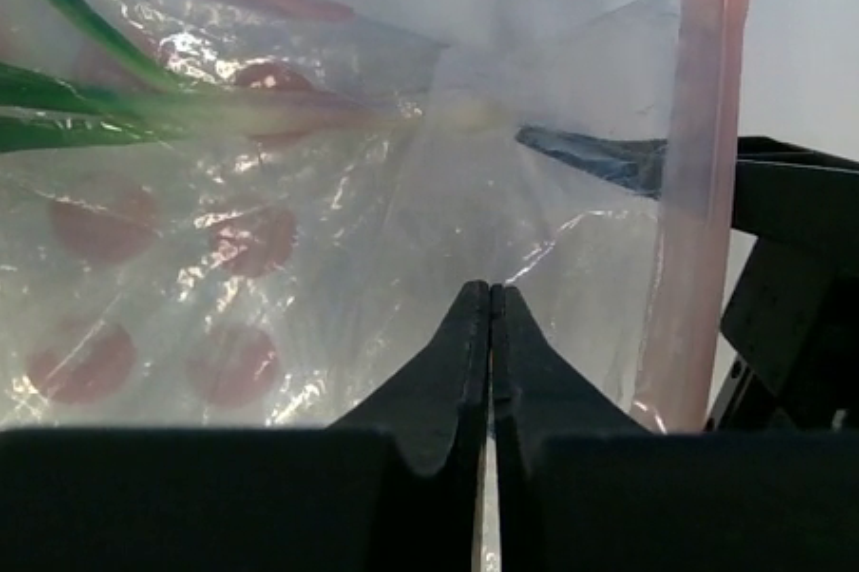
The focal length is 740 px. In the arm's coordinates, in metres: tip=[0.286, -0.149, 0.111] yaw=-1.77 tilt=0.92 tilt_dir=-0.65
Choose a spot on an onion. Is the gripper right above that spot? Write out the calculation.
Onion: pixel (8, 92)
Going straight down, the gripper lands at: (340, 242)
Error right in the picture ≈ -0.088 m
Error up in the picture ≈ 0.043 m
Picture right, in the arm's axes = (cos(yaw), sin(yaw)) = (cos(-1.77), sin(-1.77)) = (-0.198, -0.980)
Picture up, in the arm's axes = (-sin(yaw), cos(yaw)) = (0.980, -0.198)
Move = error right × picture right + error up × picture up = -0.088 × (-0.198, -0.980) + 0.043 × (0.980, -0.198) = (0.060, 0.078) m
Goal = tip + move = (0.286, -0.149) + (0.060, 0.078) = (0.346, -0.071) m
Distance to move = √(0.060² + 0.078²) = 0.098 m
Lined up (within 0.02 m)? 0.098 ≥ 0.02, so no
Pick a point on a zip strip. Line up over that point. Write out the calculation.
Zip strip: pixel (702, 177)
Going straight down, the gripper lands at: (340, 242)
Error right in the picture ≈ 0.052 m
Error up in the picture ≈ 0.024 m
Picture right, in the arm's axes = (cos(yaw), sin(yaw)) = (cos(-1.77), sin(-1.77)) = (-0.198, -0.980)
Picture up, in the arm's axes = (-sin(yaw), cos(yaw)) = (0.980, -0.198)
Move = error right × picture right + error up × picture up = 0.052 × (-0.198, -0.980) + 0.024 × (0.980, -0.198) = (0.013, -0.056) m
Goal = tip + move = (0.286, -0.149) + (0.013, -0.056) = (0.299, -0.205) m
Distance to move = √(0.013² + (-0.056)²) = 0.057 m
Lined up before the move (within 0.02 m)? 0.057 ≥ 0.02, so no
